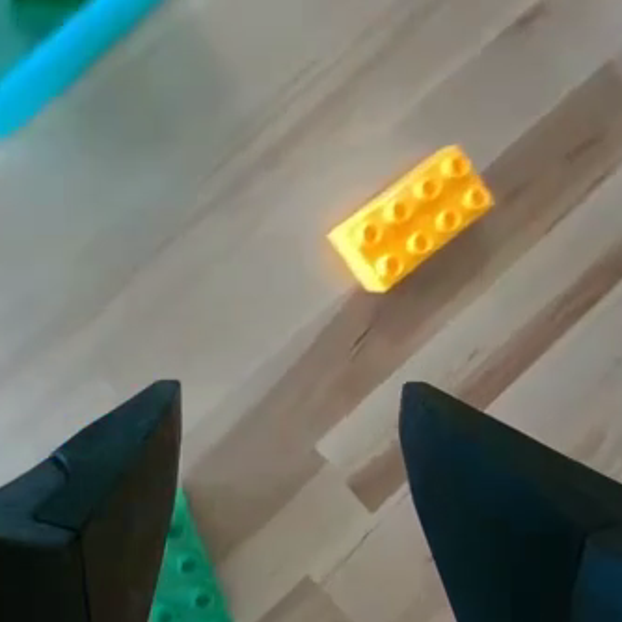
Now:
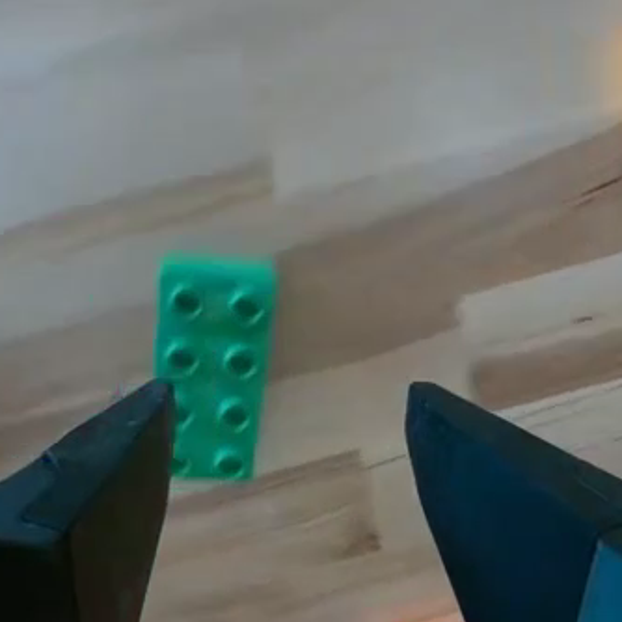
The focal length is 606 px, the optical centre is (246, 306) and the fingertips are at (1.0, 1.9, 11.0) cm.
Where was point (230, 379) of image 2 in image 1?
[187, 578]
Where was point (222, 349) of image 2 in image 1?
[174, 561]
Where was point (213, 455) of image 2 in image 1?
out of view
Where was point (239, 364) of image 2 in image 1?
[188, 567]
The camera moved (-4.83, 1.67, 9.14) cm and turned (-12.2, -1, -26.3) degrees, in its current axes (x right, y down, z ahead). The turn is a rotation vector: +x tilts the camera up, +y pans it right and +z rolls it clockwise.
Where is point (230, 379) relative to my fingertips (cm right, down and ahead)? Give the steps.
Match in image 1: (187, 578)
Lens distortion: small
Corrected for the turn = (187, 578) rotated by (12.2, 1, 26.3) degrees = (122, 391)
Shift in x = 122 - 230 = -108 px
Pixels from centre = 122 - 246 = -124 px
Depth = (focal length * move right - pixels from centre * move ahead) / shift = (606 * (-4.83) - (-124) * 9.14) / (-108) = (-2926.98 - (-1133.36)) / (-108) = -1793.62 / (-108) = 16.6 cm
Right of the camera = (x - centre x) * depth / focal length = (230 - 246) * 16.6 / 606 = -0.4 cm
Down from the camera = (y - centre y) * depth / focal length = (379 - 306) * 16.6 / 606 = 2.0 cm
From the fingertips = (right, down, depth) - fingertips = (-0.4, 2.0, 16.6) - (1.0, 1.9, 11.0) = (-1.4, 0.1, 5.6) cm
Between the fingers? no
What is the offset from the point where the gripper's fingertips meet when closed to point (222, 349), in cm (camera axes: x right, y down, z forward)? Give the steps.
Match in image 1: (174, 561)
Lens distortion: small
Corrected for the turn = (174, 561) rotated by (12.2, 1, 26.3) degrees = (117, 372)
Shift in x = 117 - 222 = -105 px
Pixels from centre = 117 - 246 = -129 px
Depth = (focal length * move right - pixels from centre * move ahead) / shift = (606 * (-4.83) - (-129) * 9.14) / (-105) = (-2926.98 - (-1179.06)) / (-105) = -1747.92 / (-105) = 16.6 cm
Right of the camera = (x - centre x) * depth / focal length = (222 - 246) * 16.6 / 606 = -0.7 cm
Down from the camera = (y - centre y) * depth / focal length = (349 - 306) * 16.6 / 606 = 1.2 cm
From the fingertips = (right, down, depth) - fingertips = (-0.7, 1.2, 16.6) - (1.0, 1.9, 11.0) = (-1.7, -0.7, 5.6) cm
Between the fingers? no
